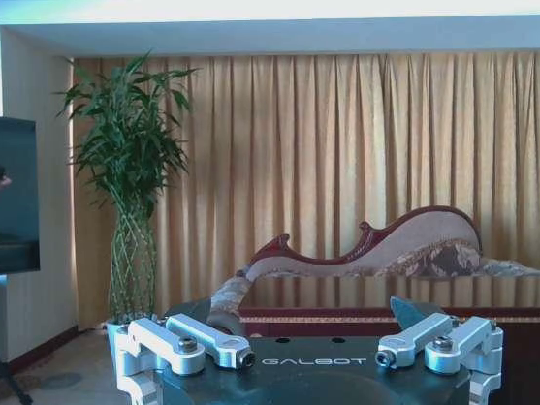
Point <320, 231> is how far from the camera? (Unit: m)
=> Roughly 3.19 meters
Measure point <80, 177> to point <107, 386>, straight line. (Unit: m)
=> Roughly 1.72 meters
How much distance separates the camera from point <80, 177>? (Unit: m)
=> Roughly 3.24 meters
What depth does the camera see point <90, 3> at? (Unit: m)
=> Roughly 2.48 meters
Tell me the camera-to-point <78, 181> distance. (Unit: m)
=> Roughly 3.26 meters
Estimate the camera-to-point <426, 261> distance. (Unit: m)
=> Roughly 2.34 meters
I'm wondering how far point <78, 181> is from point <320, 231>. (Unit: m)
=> Roughly 2.08 meters
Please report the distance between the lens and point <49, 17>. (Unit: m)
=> Roughly 2.50 meters
